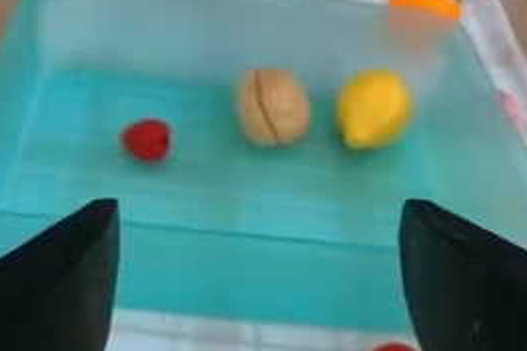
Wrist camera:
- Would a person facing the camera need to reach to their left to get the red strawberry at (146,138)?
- no
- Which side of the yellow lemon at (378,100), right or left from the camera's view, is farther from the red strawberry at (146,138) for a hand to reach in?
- right
